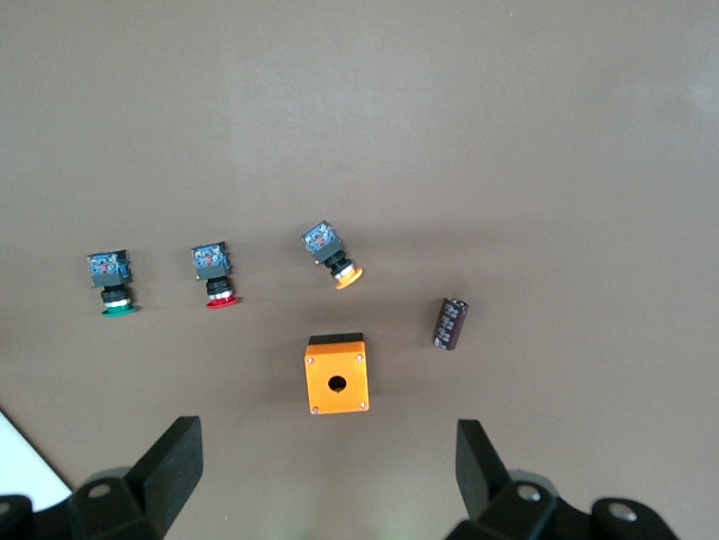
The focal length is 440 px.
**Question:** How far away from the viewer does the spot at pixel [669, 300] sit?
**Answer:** 57.6 centimeters

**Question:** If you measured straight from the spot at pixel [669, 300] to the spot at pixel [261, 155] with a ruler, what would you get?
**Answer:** 56.2 centimeters

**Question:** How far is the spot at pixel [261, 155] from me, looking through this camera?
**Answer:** 51.4 centimeters

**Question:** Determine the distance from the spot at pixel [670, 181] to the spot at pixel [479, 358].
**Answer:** 32.6 centimeters

